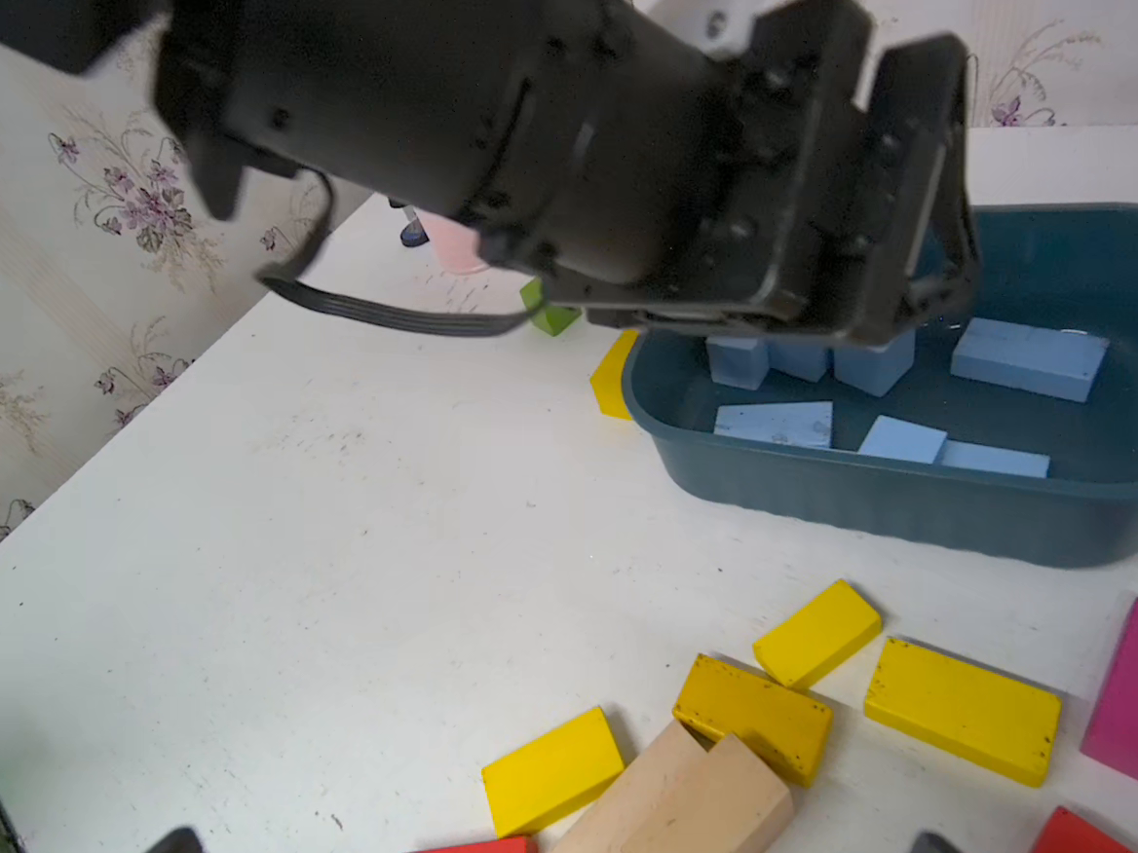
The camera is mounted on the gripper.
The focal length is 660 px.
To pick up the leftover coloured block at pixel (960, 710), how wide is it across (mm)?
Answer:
34 millimeters
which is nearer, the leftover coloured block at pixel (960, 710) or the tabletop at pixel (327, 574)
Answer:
The leftover coloured block
